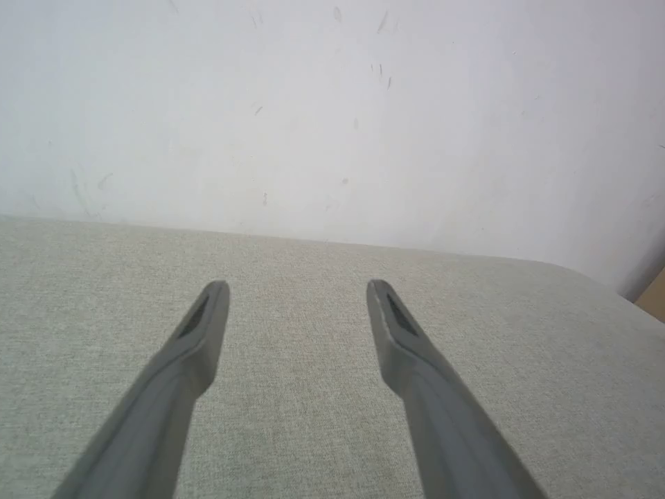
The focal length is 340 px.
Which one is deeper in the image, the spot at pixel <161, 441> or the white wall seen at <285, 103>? the white wall seen at <285, 103>
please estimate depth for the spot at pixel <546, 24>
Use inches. 21.5 in
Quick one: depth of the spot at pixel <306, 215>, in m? 0.585 m
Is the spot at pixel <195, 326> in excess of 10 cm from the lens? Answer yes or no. no
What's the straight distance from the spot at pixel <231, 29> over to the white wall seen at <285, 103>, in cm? 11.1 cm
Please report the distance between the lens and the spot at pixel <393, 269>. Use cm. 38.9 cm
